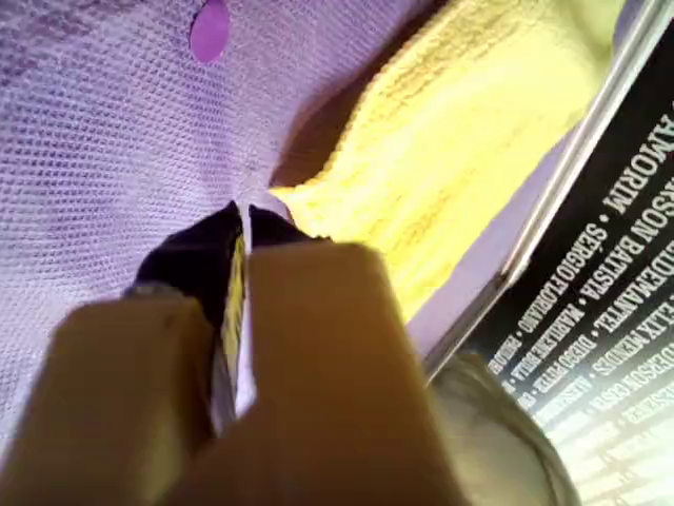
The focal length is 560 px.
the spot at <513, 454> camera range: 898 millimetres.
